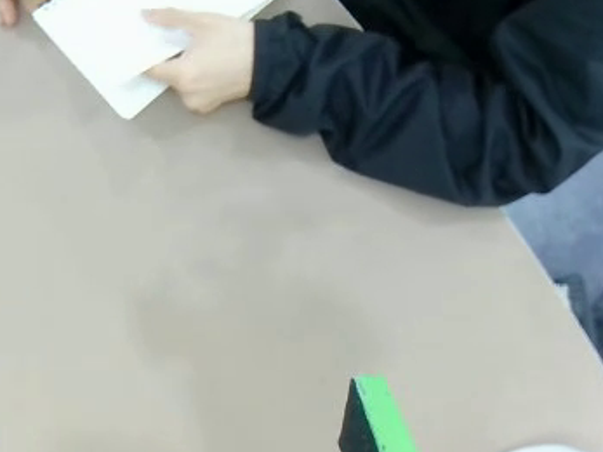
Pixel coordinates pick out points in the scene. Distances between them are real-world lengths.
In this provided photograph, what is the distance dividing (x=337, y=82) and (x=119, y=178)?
7.90 inches

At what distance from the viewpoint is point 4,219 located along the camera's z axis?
509mm

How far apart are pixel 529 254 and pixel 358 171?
173mm

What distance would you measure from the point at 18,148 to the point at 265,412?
315 mm

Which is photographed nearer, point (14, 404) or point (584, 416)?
point (14, 404)

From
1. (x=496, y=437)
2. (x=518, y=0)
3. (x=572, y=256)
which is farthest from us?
(x=572, y=256)

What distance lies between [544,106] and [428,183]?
112 mm

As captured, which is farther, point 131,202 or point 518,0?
point 131,202

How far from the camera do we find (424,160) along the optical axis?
0.488 meters

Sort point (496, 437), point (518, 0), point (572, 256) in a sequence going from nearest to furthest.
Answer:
point (518, 0), point (496, 437), point (572, 256)

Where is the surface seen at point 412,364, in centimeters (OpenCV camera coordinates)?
(9.5, 11.5, 51.9)

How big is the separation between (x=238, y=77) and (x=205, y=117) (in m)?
0.062

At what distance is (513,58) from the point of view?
45.7 centimetres

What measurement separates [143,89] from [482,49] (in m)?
0.303

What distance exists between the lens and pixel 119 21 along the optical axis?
21.16 inches

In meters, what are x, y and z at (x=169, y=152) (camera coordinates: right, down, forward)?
(-0.111, -0.063, 0.528)

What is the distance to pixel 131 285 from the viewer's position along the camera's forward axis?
1.674 ft

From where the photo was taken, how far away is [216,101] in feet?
1.652

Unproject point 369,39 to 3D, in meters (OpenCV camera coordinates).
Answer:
(0.055, -0.146, 0.481)

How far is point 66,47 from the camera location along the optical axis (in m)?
0.531

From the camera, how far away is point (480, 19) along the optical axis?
1.680ft

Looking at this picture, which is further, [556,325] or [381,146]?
[556,325]

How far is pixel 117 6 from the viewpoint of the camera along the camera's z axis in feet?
1.770
